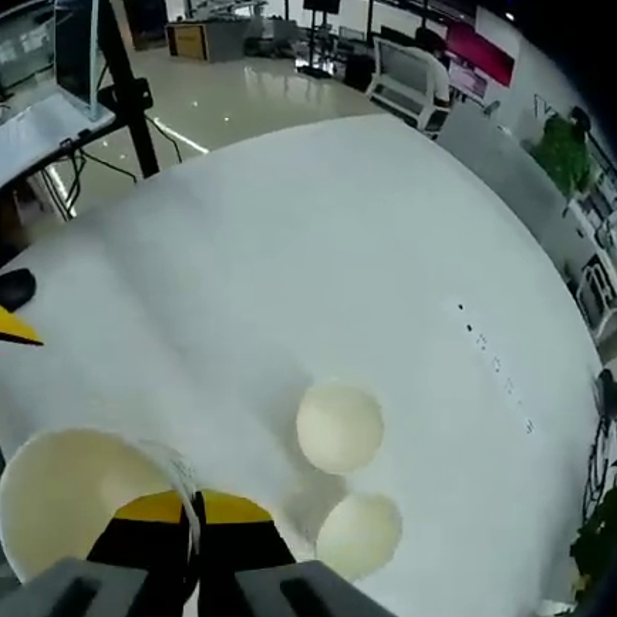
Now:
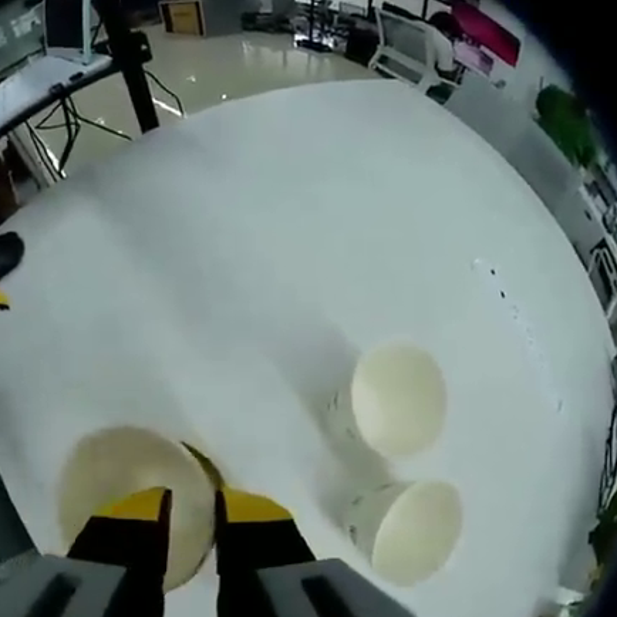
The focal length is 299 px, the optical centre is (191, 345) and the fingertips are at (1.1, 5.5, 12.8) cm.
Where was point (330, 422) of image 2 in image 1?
[292, 443]
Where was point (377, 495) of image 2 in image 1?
[322, 504]
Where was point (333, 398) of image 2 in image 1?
[293, 423]
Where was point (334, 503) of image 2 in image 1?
[294, 509]
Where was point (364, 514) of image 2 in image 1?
[313, 520]
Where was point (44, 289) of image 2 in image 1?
[55, 321]
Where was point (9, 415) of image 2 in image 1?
[27, 431]
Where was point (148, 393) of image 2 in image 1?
[141, 416]
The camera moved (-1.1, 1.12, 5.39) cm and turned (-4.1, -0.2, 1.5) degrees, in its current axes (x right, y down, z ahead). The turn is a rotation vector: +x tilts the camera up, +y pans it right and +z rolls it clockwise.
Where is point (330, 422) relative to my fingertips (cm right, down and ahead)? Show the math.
In image 1: (292, 443)
Lens distortion: too large to triangulate
Depth by eye ≈ 20.5 cm
Right of the camera ≈ 10.6 cm
Down from the camera ≈ 5.9 cm
From the fingertips = (right, down, depth) - fingertips = (10.6, 5.9, 20.5) - (1.1, 5.5, 12.8) = (9.5, 0.4, 7.7) cm
Between the fingers? no
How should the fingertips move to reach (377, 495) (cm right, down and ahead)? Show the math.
In image 1: (322, 504)
Lens distortion: too large to triangulate
Depth by eye ≈ 14.9 cm
Right of the camera ≈ 12.1 cm
Down from the camera ≈ 9.7 cm
From the fingertips = (right, down, depth) - fingertips = (12.1, 9.7, 14.9) - (1.1, 5.5, 12.8) = (11.0, 4.2, 2.1) cm
Between the fingers? no
